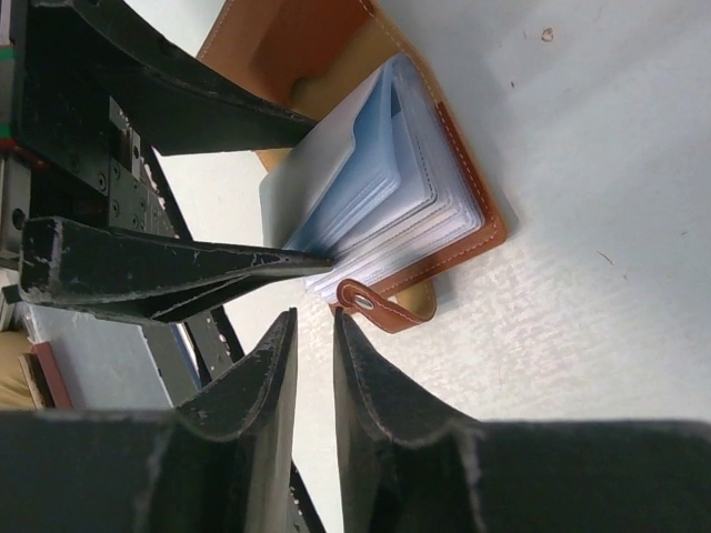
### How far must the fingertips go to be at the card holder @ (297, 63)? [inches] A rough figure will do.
About 5 in

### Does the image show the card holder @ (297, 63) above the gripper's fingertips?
Yes

